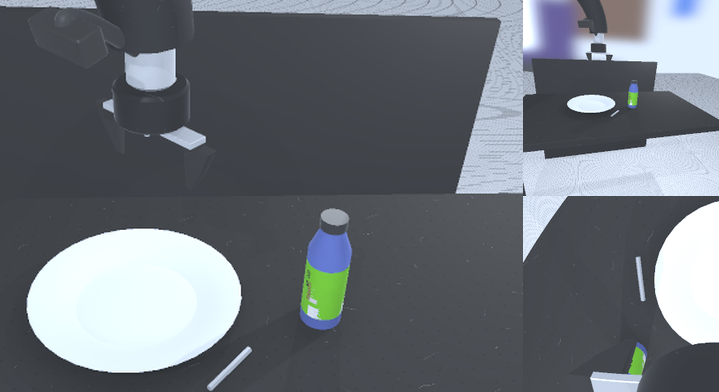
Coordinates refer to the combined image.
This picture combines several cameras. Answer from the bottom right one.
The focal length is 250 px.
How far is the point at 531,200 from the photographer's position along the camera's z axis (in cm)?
115.7

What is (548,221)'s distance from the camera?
1167 mm

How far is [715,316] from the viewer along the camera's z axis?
0.369m

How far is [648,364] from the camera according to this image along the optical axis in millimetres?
436

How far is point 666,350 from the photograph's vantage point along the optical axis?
0.417 meters

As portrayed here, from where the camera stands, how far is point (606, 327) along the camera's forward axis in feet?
1.416

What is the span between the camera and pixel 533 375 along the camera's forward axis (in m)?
0.530

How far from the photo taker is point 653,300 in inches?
15.42
